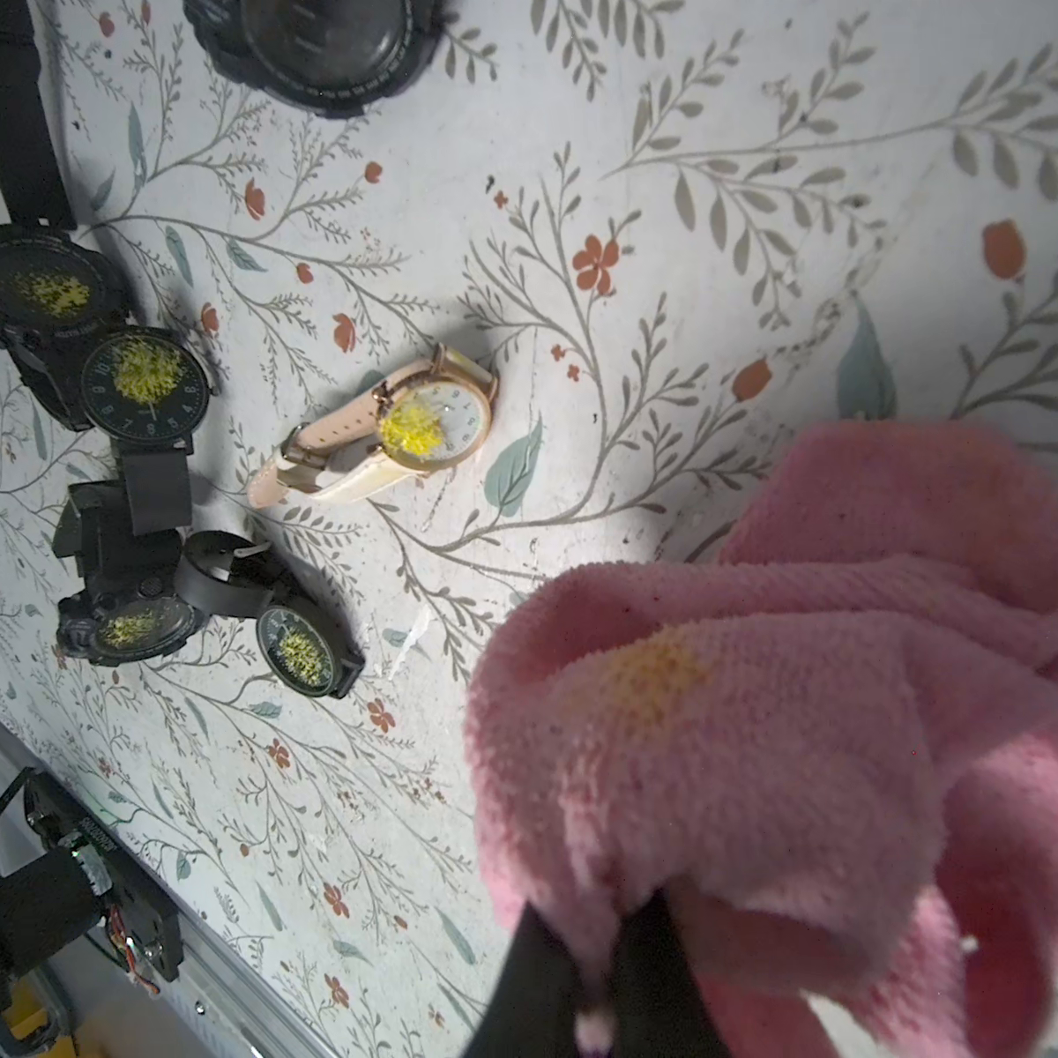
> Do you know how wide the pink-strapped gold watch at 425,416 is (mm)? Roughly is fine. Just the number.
27
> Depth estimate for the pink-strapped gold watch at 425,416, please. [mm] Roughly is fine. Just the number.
163
